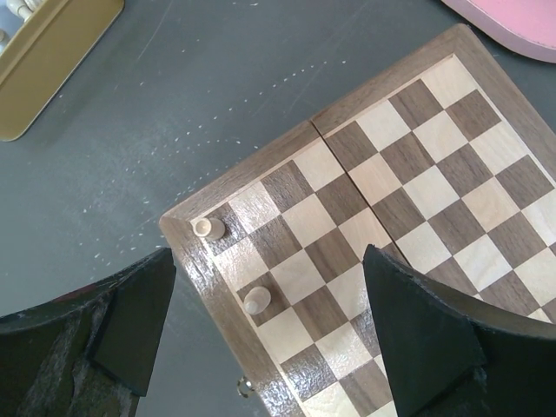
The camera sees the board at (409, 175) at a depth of 25.2 centimeters.
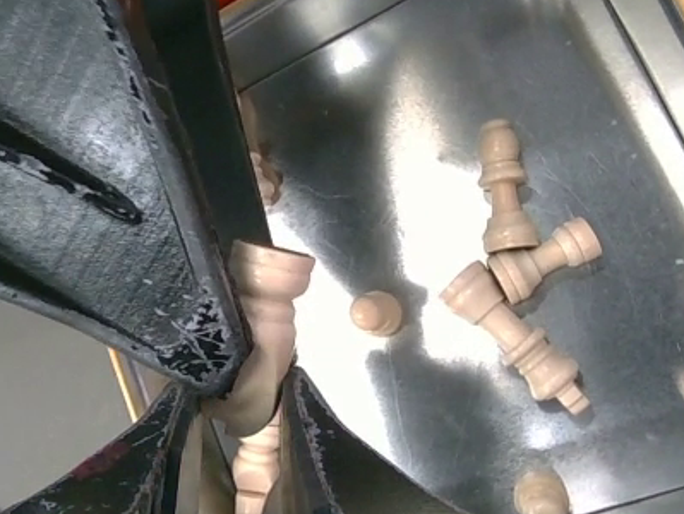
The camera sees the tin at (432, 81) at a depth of 24.0 centimeters.
